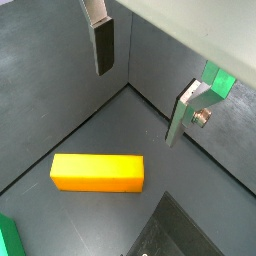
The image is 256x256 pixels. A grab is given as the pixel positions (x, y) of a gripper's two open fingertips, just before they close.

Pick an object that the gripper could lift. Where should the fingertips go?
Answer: [[83, 203], [86, 152]]

